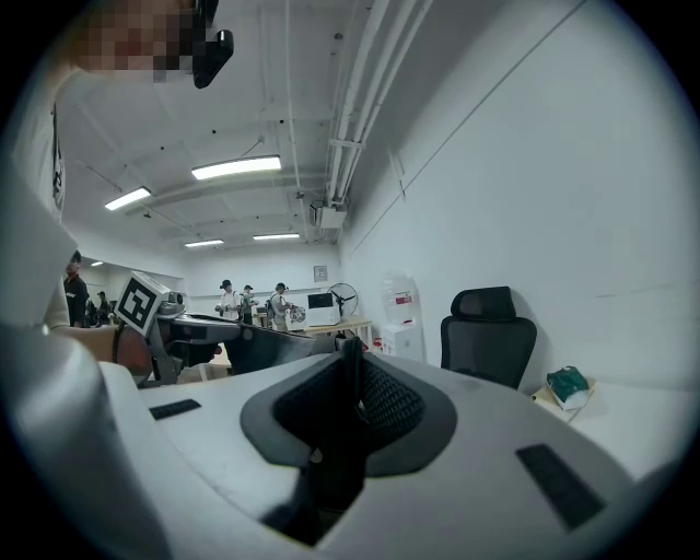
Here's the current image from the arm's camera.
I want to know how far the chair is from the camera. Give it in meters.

Estimated at 0.66m.

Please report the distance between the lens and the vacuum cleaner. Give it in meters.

This photo doesn't show any vacuum cleaner.

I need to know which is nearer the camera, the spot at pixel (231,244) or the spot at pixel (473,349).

The spot at pixel (473,349), I think.

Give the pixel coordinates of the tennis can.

I don't see the tennis can anywhere in the frame.

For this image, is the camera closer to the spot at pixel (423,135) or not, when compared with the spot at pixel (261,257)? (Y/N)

Y

